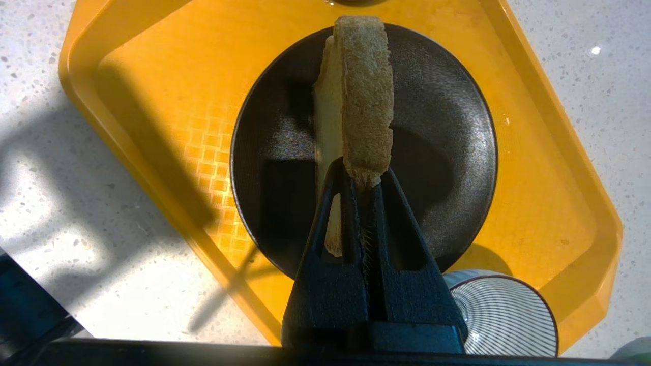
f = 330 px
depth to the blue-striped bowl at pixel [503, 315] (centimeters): 25.7
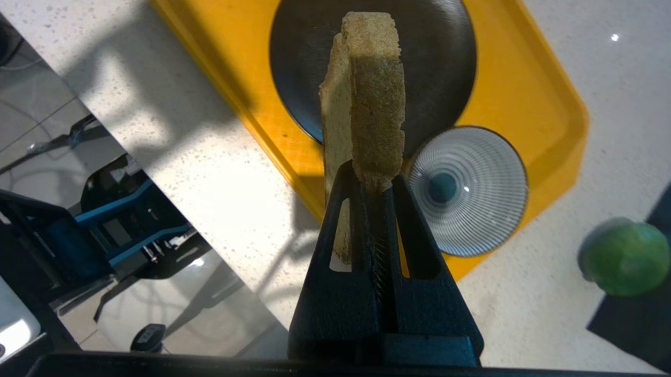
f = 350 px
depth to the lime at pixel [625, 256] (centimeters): 34.4
